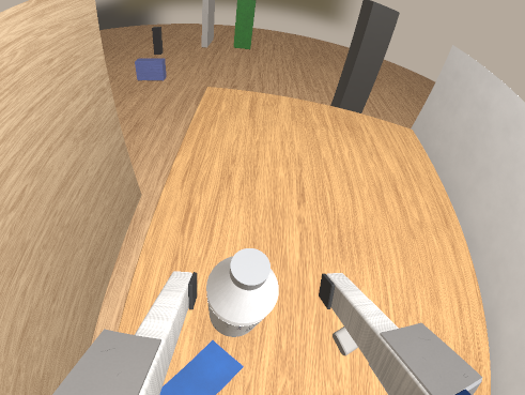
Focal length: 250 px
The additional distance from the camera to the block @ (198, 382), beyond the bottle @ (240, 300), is 1.3 in.
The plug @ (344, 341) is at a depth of 11.6 in.
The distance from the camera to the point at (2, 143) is 11.1 in.
